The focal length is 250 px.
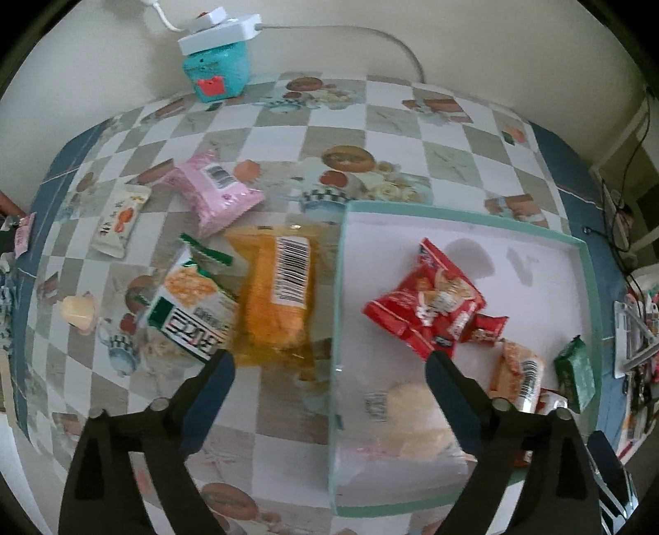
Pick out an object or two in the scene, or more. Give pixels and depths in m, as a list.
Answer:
- orange barcoded packet (280, 296): 0.149 m

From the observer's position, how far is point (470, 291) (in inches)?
6.08

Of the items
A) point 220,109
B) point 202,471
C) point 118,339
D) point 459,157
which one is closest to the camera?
point 202,471

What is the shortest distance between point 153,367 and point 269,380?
0.110 metres

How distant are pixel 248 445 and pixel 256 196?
201mm

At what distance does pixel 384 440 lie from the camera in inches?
4.67

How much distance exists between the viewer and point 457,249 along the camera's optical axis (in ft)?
0.657

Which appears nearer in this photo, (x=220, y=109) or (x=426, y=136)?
(x=426, y=136)

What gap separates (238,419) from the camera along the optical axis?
0.164m

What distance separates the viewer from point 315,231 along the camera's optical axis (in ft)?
0.672

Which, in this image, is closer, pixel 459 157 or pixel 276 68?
pixel 459 157

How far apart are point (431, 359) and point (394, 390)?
4.2 centimetres

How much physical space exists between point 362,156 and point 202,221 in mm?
165

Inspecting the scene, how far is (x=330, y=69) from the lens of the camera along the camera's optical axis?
28.6cm

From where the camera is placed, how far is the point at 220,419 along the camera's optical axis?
163mm

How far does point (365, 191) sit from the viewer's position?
22.0 cm

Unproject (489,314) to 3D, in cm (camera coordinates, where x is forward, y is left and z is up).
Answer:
(18.4, -13.7, -2.7)

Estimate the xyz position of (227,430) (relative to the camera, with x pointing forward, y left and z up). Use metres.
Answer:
(0.161, 0.078, -0.114)
